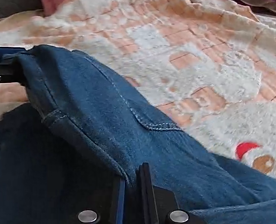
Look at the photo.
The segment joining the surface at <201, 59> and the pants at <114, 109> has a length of 10.8 in.
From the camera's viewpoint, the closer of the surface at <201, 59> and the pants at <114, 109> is the pants at <114, 109>.
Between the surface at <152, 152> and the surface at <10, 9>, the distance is 24.9 in.
